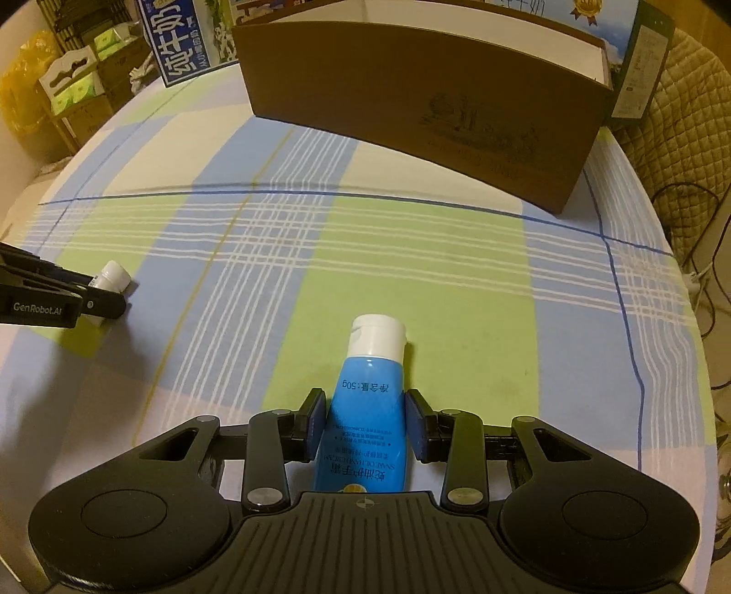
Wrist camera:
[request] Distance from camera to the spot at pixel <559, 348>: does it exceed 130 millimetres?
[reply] Yes.
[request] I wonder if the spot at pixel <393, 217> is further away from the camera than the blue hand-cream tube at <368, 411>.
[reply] Yes.
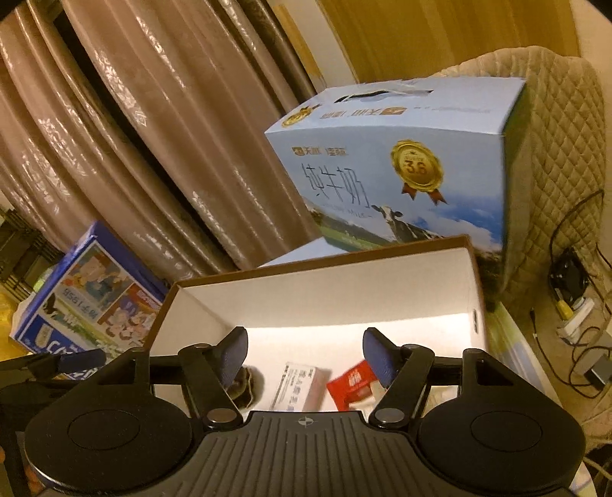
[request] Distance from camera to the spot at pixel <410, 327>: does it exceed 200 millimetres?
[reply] Yes.
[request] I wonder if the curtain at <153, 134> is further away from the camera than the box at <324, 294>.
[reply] Yes.
